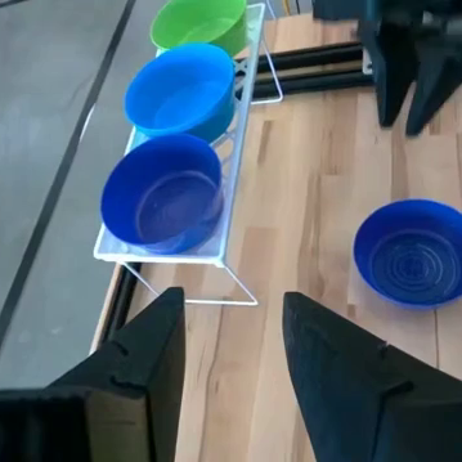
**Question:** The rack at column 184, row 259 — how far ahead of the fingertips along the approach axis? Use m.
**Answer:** Approximately 0.248 m.

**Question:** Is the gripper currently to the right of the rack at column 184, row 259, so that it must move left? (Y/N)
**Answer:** Y.

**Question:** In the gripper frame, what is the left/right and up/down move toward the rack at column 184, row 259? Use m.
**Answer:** Left 0.025 m, then down 0.092 m.

